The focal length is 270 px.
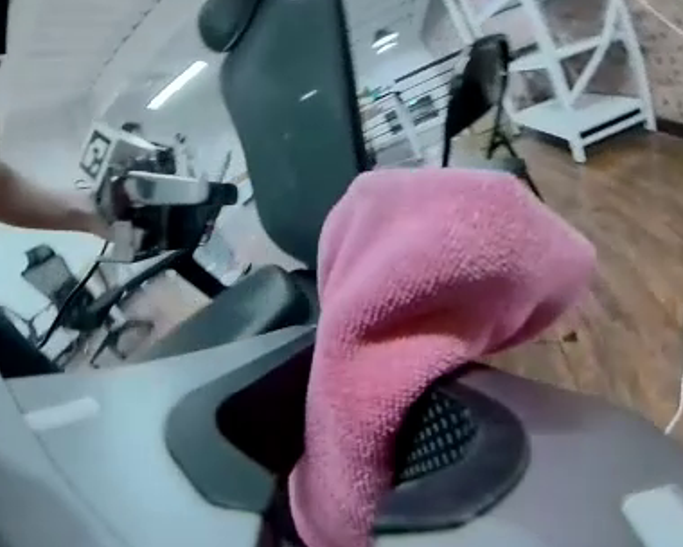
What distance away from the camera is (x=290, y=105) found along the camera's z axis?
0.344 metres

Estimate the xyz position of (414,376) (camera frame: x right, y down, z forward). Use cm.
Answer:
(2.0, 3.0, 7.6)

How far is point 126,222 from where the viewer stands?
289mm

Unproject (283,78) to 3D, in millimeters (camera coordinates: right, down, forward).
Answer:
(-93, -283, 328)

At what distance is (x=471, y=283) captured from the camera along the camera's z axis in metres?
0.068

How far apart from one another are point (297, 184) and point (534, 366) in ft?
2.530

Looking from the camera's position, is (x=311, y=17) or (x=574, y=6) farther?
(x=574, y=6)

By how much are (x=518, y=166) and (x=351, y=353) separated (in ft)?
3.042

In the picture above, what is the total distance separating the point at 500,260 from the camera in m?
0.065

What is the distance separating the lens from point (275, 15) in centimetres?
27.0

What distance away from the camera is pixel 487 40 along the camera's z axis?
0.424 meters

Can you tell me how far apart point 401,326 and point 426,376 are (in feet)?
0.053

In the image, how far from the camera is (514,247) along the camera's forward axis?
65 mm

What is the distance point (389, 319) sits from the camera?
0.076m

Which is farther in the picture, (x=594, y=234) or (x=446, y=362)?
(x=594, y=234)

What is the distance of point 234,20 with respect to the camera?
34.3 centimetres

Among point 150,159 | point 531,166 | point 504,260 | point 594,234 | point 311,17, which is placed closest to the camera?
point 504,260

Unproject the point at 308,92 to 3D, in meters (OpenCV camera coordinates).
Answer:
(-0.047, -0.231, 0.297)

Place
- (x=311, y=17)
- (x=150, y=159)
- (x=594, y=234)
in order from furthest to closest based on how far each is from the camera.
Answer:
1. (x=594, y=234)
2. (x=150, y=159)
3. (x=311, y=17)

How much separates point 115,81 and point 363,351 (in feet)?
14.557

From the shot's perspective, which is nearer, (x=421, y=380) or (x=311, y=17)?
(x=421, y=380)

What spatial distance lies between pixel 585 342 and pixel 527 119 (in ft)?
6.014

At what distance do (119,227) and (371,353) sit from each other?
365 millimetres
